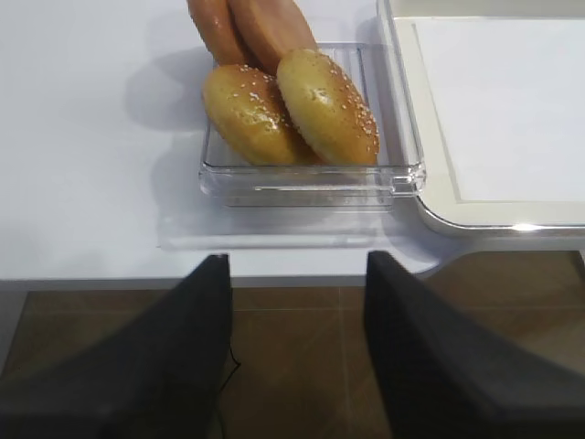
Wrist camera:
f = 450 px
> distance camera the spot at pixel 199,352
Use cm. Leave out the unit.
8.7
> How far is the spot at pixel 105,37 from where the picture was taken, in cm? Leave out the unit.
40.7
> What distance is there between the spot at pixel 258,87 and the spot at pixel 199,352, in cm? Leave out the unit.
21.3
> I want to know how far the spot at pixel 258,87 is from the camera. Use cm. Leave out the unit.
27.6
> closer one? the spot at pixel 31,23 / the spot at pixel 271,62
spot at pixel 271,62
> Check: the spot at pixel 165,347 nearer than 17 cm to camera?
yes
